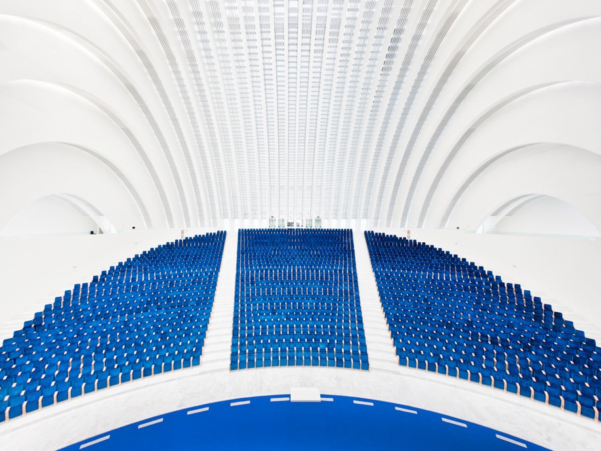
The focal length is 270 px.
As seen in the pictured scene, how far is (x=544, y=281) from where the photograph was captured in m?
10.9

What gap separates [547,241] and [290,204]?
16.6m

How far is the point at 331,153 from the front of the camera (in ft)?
65.2

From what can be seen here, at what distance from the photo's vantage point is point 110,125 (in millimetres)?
14430

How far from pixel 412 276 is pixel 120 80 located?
664 inches

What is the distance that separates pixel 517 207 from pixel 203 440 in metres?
18.4

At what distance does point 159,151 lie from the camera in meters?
17.6

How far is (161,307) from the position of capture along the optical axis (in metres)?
10.6

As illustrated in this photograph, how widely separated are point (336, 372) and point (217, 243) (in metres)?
12.1

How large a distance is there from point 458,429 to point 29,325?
12.5 meters

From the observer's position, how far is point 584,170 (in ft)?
33.3

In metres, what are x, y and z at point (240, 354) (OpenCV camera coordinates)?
(-1.86, 4.00, 8.44)

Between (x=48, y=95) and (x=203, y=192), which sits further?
(x=203, y=192)

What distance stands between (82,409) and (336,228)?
19.9 metres

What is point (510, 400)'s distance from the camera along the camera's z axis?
22.3 ft

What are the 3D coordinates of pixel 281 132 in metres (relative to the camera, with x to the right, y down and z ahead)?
(-1.27, -6.25, 18.44)

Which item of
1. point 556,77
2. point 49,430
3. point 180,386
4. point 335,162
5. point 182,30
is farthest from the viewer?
point 335,162

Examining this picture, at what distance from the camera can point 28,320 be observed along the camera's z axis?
929 centimetres

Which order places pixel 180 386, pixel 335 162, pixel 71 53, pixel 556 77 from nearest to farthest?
pixel 180 386, pixel 556 77, pixel 71 53, pixel 335 162

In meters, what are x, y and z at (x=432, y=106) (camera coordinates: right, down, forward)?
(7.39, -6.71, 15.24)

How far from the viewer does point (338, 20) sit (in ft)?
41.5

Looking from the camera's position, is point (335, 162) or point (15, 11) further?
point (335, 162)

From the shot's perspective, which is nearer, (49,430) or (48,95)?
(49,430)
